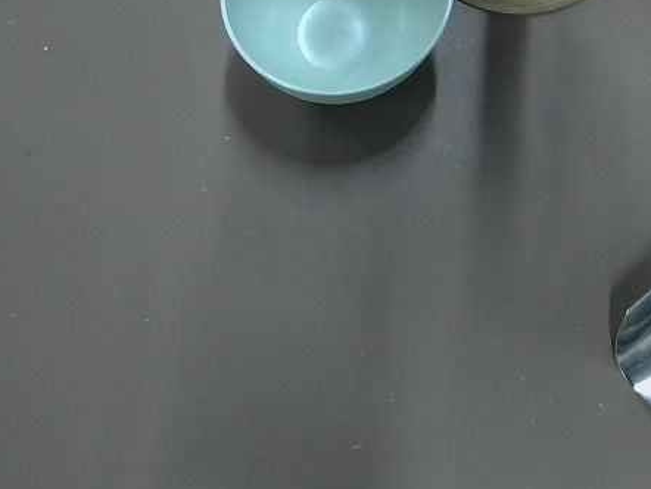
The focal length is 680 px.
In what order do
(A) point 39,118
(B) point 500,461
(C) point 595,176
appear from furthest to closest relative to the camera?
(A) point 39,118
(C) point 595,176
(B) point 500,461

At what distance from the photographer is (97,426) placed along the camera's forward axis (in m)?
0.400

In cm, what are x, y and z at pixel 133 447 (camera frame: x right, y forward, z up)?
(-11.1, 39.6, -11.7)

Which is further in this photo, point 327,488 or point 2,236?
point 2,236

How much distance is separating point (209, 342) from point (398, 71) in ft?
0.647

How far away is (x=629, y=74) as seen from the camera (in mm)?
420

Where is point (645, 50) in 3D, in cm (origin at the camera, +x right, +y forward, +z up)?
(19.8, 42.2, 12.0)

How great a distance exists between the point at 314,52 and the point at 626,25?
0.196 meters

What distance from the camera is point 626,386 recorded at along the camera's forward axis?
0.386 m

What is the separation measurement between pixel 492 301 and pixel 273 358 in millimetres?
132

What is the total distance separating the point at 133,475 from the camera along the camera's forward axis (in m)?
0.393

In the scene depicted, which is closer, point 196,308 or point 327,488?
point 327,488

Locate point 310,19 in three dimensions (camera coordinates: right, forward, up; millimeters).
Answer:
(-10, 432, 145)

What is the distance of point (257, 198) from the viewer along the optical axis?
1.381 ft

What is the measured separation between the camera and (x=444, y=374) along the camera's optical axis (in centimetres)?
39.3

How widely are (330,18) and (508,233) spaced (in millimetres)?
176

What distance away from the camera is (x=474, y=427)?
0.386 metres

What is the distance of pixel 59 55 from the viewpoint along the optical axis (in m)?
0.450

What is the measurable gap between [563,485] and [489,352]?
0.078 m

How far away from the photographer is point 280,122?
430mm

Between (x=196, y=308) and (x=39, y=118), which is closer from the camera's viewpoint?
(x=196, y=308)

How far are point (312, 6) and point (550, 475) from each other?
0.312 meters

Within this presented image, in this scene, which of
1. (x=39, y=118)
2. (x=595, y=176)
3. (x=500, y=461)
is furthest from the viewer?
(x=39, y=118)
